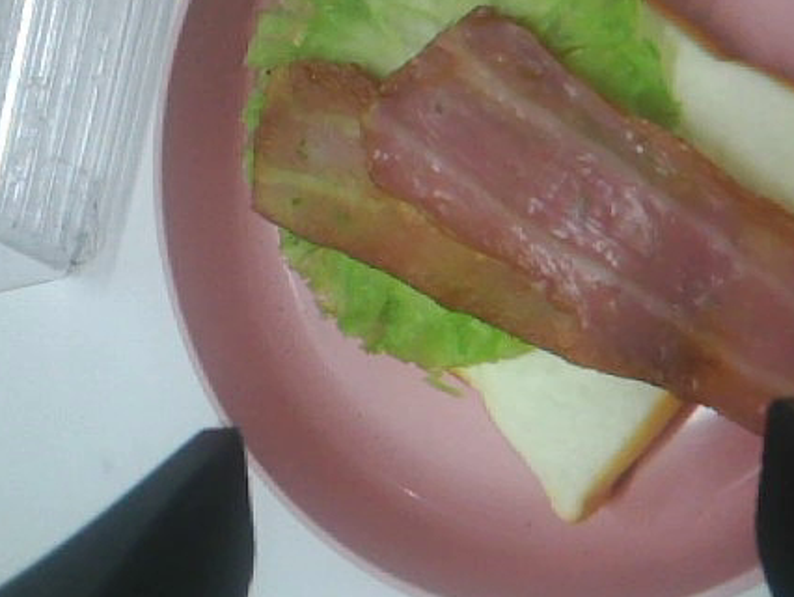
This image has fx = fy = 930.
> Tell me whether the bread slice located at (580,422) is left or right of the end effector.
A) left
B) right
B
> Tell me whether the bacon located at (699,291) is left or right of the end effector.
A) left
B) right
B
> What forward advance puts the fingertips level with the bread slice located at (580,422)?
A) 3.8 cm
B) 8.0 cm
B
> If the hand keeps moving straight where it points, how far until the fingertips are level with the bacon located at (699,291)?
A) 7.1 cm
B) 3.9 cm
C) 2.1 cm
A
